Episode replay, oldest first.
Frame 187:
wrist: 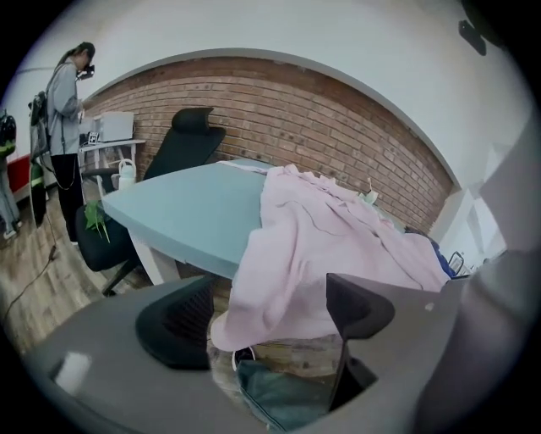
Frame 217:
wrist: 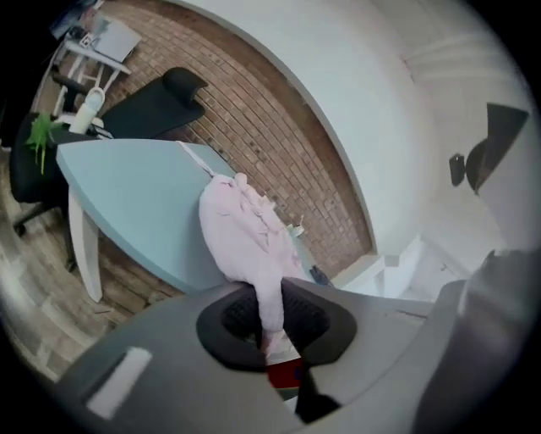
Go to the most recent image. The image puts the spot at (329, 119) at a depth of twenty-five inches.
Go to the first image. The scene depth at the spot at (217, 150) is thirty-one inches.
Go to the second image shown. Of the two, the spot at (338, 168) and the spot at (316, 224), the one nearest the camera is the spot at (338, 168).
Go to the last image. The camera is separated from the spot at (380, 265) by fifty-seven inches.
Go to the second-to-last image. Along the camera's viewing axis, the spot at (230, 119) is twenty-eight inches out.
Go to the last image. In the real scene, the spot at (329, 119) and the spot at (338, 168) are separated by sixteen inches, point to point.
